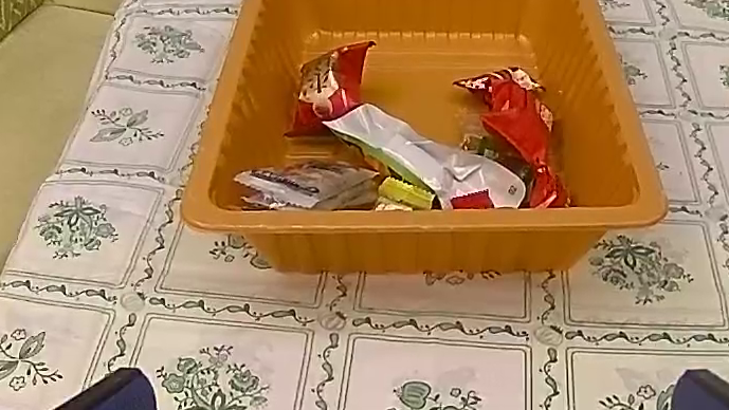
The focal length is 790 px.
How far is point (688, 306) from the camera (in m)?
0.376
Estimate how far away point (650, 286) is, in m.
0.387
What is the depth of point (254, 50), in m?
0.430
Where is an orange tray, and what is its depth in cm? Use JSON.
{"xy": [450, 10], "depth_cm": 54.0}
